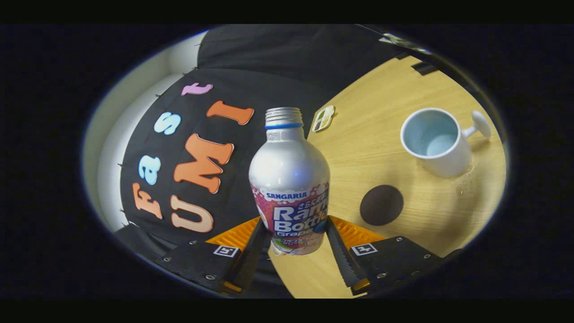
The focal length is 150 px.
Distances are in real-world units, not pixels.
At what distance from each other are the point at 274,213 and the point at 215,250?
1.98 inches

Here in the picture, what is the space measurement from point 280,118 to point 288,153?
0.027 m

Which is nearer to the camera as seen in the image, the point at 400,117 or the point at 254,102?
the point at 400,117

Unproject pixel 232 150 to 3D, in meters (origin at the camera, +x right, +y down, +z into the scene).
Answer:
(-0.239, -0.083, 0.578)

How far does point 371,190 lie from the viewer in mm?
203

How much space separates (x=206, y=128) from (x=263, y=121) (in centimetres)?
25.7

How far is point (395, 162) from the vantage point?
0.576 feet

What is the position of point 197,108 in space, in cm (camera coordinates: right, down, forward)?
(-42.1, -30.7, 52.3)

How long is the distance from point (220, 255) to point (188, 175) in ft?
2.061

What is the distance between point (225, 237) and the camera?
3.49 inches

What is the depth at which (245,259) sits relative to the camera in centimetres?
7.0

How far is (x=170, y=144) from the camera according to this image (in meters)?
0.504

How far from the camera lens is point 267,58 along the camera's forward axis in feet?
1.596

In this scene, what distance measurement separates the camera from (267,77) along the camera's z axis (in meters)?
0.563

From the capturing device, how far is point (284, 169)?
0.086 meters

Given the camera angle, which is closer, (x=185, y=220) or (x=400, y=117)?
(x=400, y=117)

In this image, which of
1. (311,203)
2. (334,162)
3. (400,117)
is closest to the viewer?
(311,203)

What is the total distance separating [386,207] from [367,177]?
0.073 m

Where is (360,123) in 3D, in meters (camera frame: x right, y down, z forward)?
(0.153, -0.109, 0.280)

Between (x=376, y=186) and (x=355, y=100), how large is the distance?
0.267 m

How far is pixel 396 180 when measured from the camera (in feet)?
0.541

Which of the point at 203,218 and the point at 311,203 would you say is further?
the point at 203,218

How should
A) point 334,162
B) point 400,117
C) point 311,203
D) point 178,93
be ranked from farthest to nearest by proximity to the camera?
1. point 178,93
2. point 334,162
3. point 400,117
4. point 311,203
